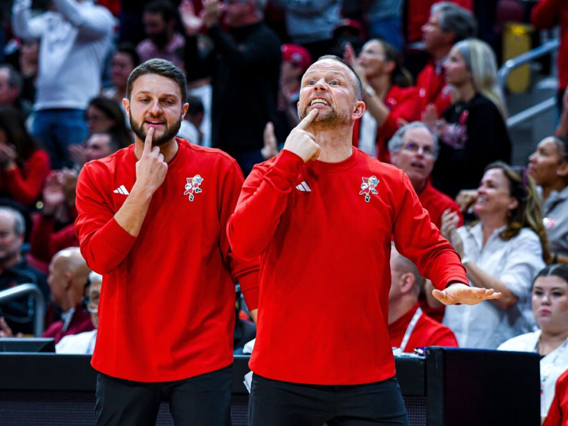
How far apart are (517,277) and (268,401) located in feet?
16.9

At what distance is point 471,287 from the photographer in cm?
644

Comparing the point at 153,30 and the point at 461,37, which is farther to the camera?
the point at 153,30

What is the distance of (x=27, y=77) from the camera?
22134 millimetres

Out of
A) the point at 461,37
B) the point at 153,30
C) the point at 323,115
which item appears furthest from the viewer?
the point at 153,30

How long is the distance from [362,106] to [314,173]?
0.39m

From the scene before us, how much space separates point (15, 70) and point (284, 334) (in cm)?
1581

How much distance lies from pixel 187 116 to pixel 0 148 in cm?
163

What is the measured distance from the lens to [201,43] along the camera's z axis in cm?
1892

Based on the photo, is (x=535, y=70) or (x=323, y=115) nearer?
(x=323, y=115)

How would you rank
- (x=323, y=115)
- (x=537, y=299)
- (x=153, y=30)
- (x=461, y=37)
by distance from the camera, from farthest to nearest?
(x=153, y=30) > (x=461, y=37) > (x=537, y=299) > (x=323, y=115)

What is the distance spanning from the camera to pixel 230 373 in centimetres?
742

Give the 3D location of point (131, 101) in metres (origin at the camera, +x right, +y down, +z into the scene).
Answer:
(-0.58, -0.42, 7.56)

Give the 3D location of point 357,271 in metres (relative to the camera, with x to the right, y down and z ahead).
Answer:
(0.25, 0.20, 6.69)

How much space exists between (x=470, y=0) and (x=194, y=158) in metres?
11.8

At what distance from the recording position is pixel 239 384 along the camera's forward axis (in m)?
8.45

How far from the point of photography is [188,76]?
1719cm

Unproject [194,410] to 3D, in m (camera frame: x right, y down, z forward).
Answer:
(-0.32, 0.71, 7.16)

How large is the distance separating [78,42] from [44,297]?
15.4 ft

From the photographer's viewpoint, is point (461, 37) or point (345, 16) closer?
point (461, 37)

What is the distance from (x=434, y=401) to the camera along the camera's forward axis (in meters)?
8.19

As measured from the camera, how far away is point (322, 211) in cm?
676

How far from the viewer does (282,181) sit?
6.48 meters
